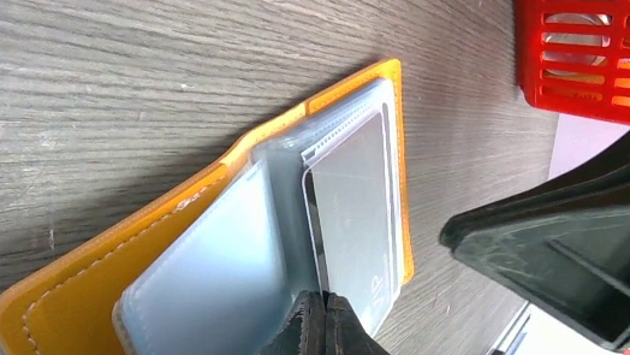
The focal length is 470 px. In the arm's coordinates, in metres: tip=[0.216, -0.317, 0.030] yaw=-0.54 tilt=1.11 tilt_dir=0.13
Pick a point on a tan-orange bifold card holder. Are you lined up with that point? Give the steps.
Tan-orange bifold card holder: pixel (51, 325)
Going straight down, the gripper lands at: (280, 296)
Gap right in the picture ≈ -0.076 m
Gap up in the picture ≈ 0.021 m (measured in the arm's xy plane; from this camera angle, the point appears below the landing spot)
Picture right, in the arm's axes = (cos(yaw), sin(yaw)) = (cos(-0.54), sin(-0.54)) = (0.858, -0.514)
Picture up, in the arm's axes = (-sin(yaw), cos(yaw)) = (0.514, 0.858)
Move = gap right * picture right + gap up * picture up = -0.076 * (0.858, -0.514) + 0.021 * (0.514, 0.858) = (-0.054, 0.057) m
Goal = tip + move = (0.216, -0.317) + (-0.054, 0.057) = (0.162, -0.260) m
Length of the move = sqrt((-0.054)^2 + 0.057^2) = 0.079 m
Lined up (within 0.02 m)? 0.079 >= 0.02, so no
